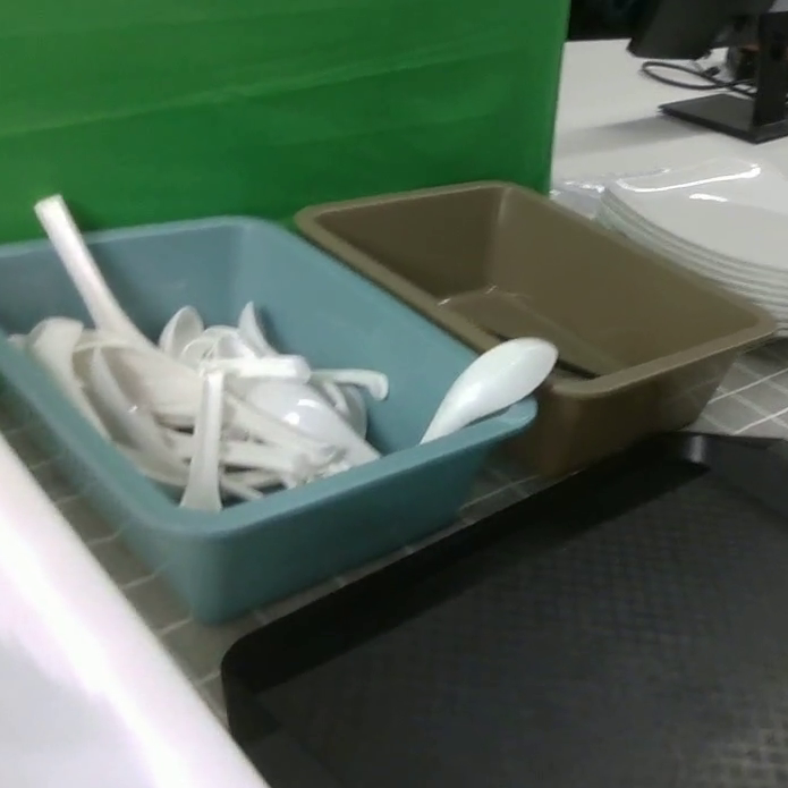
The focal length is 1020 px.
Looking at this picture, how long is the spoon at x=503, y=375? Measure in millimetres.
It measures roughly 77 mm.
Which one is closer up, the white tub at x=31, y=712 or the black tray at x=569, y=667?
Closer: the white tub
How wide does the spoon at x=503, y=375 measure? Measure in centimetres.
roughly 3.2 cm
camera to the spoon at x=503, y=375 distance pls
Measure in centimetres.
Depth: 56.0 cm.
